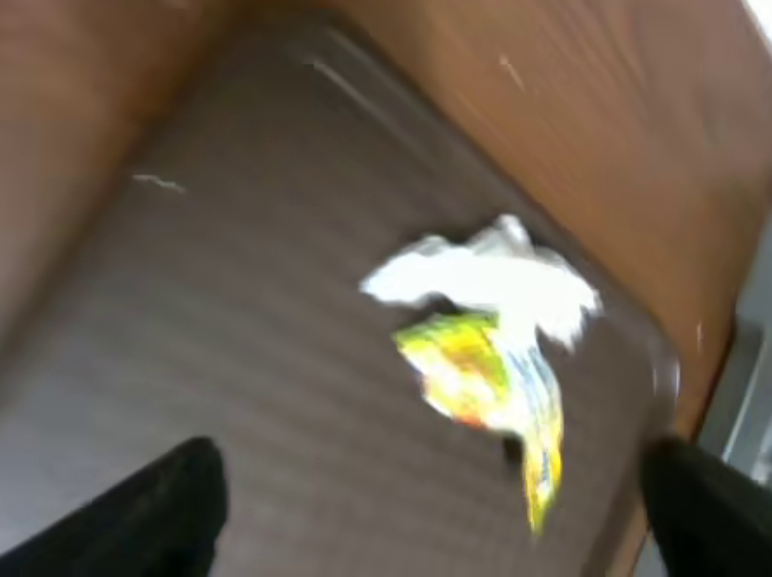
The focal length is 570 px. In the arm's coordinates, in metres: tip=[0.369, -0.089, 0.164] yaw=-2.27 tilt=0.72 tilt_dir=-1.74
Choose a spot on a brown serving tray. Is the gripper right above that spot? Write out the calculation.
Brown serving tray: pixel (207, 333)
Going straight down, the gripper lands at: (178, 306)
Gap right in the image ≈ 0.012 m
Gap up in the image ≈ -0.014 m
Image right, in the arm's axes = (cos(yaw), sin(yaw)) = (cos(-2.27), sin(-2.27)) = (-0.644, -0.765)
Image up, in the arm's axes = (-sin(yaw), cos(yaw)) = (0.765, -0.644)
Move = gap right * image right + gap up * image up = 0.012 * (-0.644, -0.765) + (-0.014) * (0.765, -0.644) = (-0.018, 0.000) m
Goal = tip + move = (0.369, -0.089) + (-0.018, 0.000) = (0.351, -0.089) m
Distance to move = sqrt((-0.018)^2 + 0.000^2) = 0.018 m
Lined up (within 0.02 m)? 0.018 < 0.02, so yes
